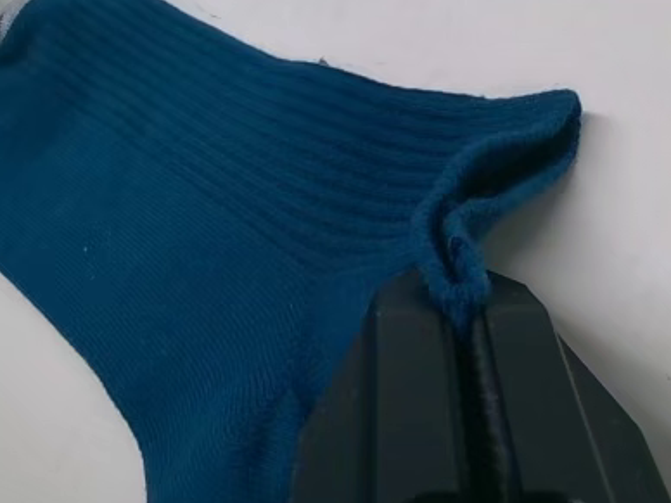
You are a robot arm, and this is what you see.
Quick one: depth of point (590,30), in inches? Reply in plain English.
Point (590,30) sits 4.7in from the camera.

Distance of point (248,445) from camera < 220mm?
Yes.

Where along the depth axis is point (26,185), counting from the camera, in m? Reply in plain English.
Point (26,185) appears at a camera distance of 0.175m.

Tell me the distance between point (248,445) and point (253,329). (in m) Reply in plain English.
Measured point to point, point (248,445) and point (253,329) are 0.021m apart.

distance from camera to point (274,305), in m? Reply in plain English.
In camera coordinates, point (274,305) has a depth of 0.121m.

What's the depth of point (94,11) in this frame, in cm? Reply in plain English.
In camera coordinates, point (94,11) has a depth of 18.0cm.

